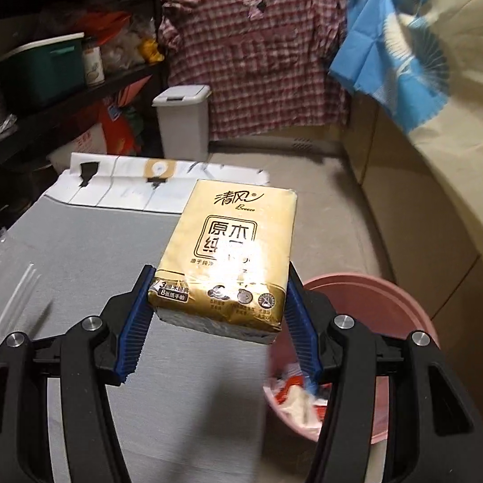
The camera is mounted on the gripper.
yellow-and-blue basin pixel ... not in view
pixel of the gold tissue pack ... x=228, y=255
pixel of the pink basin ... x=387, y=313
